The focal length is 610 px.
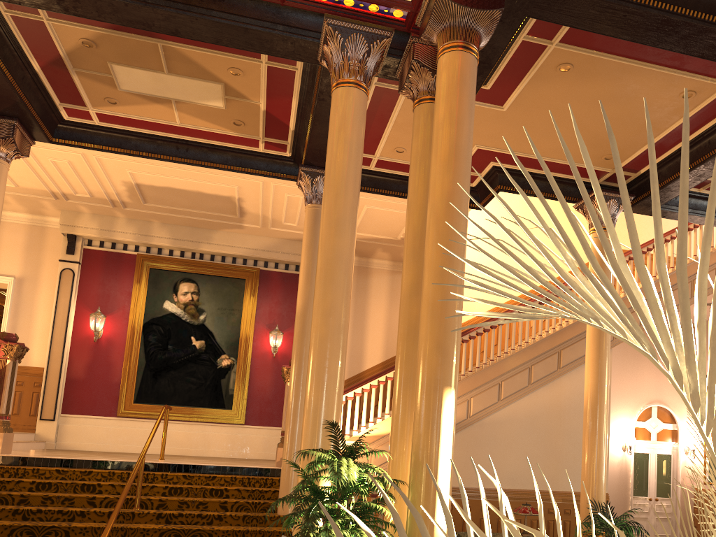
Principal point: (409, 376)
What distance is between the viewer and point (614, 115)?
7568mm

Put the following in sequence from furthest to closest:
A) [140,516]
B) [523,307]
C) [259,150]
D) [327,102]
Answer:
[259,150] → [140,516] → [327,102] → [523,307]

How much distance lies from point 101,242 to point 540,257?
33.4 ft

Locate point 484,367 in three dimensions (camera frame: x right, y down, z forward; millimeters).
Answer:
(1374, -165, 10684)

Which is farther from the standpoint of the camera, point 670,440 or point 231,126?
point 670,440

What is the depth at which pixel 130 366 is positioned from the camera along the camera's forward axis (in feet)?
41.3

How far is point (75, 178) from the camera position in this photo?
1069cm

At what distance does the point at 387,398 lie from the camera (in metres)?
10.2

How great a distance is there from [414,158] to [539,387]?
5.97 meters

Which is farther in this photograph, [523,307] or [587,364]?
[587,364]

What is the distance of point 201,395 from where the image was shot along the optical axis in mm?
12900

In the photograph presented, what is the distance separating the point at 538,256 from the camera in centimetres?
1543

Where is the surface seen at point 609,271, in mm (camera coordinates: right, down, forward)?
(3003, -1563, 9035)

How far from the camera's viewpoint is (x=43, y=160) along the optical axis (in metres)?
10.0

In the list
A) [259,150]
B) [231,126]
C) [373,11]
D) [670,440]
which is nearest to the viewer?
[373,11]

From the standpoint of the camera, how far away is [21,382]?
12.3 metres

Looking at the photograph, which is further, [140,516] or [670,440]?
[670,440]

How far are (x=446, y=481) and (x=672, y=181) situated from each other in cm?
626

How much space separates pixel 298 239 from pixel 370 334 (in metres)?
2.70

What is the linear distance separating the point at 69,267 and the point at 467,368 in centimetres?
892

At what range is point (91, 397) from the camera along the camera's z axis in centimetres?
1240

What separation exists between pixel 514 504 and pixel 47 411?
9293 mm

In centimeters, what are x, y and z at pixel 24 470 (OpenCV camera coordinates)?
(-522, 128, 835)
